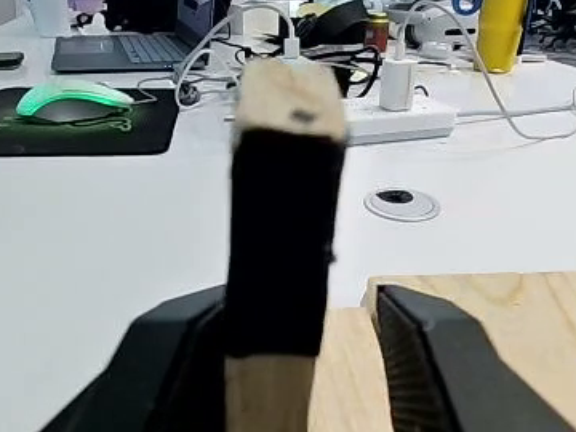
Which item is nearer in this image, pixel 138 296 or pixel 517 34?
pixel 138 296

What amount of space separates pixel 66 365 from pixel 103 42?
0.924 metres

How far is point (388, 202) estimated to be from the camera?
384mm

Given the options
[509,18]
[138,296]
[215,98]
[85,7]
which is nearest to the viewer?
[138,296]

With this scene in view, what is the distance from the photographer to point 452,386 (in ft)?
0.203

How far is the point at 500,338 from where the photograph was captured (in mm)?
204

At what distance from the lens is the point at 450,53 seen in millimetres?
1028

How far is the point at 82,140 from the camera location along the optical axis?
0.524 m

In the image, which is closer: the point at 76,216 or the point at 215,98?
the point at 76,216

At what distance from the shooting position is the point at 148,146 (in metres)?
0.508

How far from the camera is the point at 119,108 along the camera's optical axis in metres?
0.609

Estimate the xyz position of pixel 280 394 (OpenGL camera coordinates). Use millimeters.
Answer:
(-1, -26, -68)

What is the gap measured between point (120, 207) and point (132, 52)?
0.642 meters

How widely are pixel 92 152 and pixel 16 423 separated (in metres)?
0.336

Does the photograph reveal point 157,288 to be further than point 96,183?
No

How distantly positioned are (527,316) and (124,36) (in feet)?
3.563

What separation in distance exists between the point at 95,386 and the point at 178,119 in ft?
1.876

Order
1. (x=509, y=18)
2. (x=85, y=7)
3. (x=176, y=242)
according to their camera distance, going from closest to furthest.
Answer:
(x=176, y=242) → (x=509, y=18) → (x=85, y=7)

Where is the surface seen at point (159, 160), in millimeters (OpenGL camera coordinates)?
(-123, 51, -474)

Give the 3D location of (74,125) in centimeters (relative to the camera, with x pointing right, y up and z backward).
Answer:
(-23.9, 9.9, -56.7)

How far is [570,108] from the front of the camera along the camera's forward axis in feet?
2.175

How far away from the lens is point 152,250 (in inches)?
12.52

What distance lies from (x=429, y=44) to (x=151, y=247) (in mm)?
876
